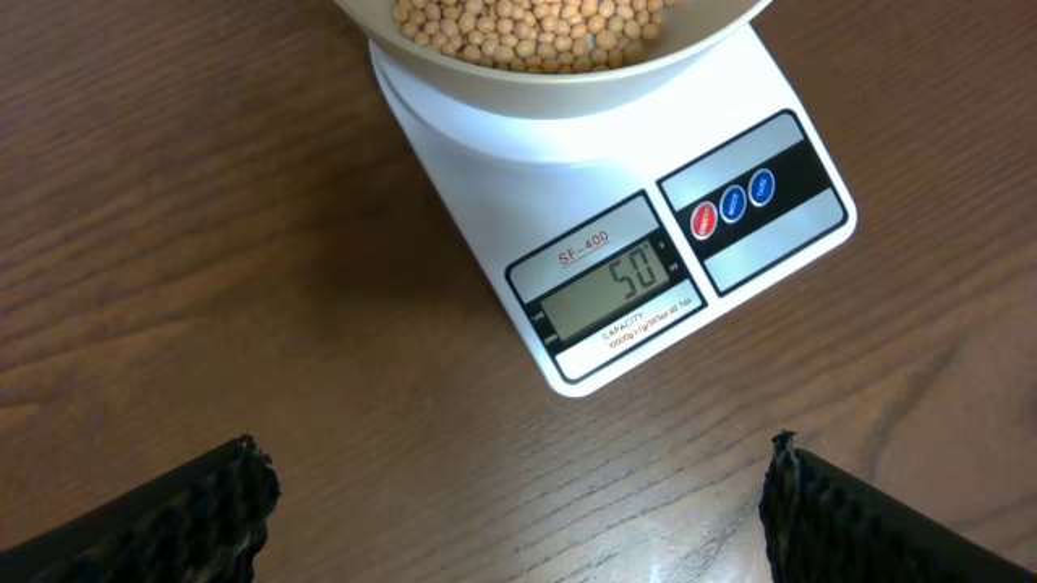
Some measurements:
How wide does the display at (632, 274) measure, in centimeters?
It's about 2.0 centimeters across.
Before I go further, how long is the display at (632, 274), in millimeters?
50 millimeters.
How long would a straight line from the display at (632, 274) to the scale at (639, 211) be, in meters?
Roughly 0.026 meters in a straight line.
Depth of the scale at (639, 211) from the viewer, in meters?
About 0.215 meters.
